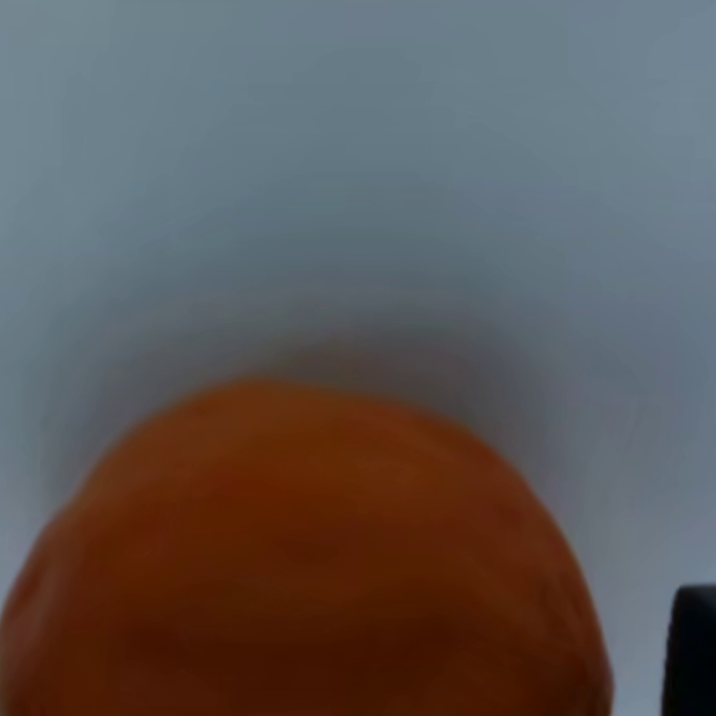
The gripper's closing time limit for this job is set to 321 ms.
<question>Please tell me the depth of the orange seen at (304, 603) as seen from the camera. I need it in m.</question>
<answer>0.111 m</answer>
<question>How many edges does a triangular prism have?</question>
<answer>A triangular prism has nine edges.</answer>
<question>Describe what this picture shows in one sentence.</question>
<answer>A blurry close-up shows a rounded, dark orange-brown object against a plain grey-blue surface, with a black shape at the lower right edge.</answer>
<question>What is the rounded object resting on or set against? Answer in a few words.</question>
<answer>A plain grey-blue surface</answer>
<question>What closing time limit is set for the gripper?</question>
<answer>The gripper's closing time limit is 321 ms.</answer>
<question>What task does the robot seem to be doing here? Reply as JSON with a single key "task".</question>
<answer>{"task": "reaching for or picking up a rounded object"}</answer>
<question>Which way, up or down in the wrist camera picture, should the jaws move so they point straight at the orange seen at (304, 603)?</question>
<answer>up</answer>
